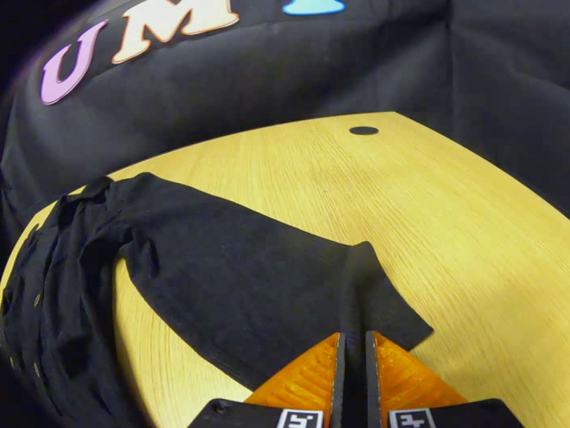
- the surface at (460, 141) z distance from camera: 70.8 centimeters.
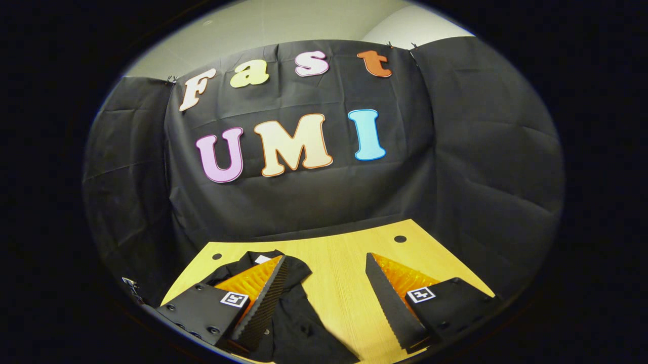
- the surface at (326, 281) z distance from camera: 46.5 centimeters.
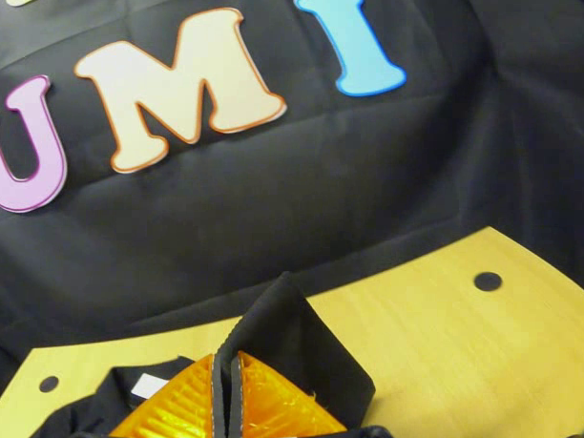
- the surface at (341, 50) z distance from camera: 57.1 centimeters.
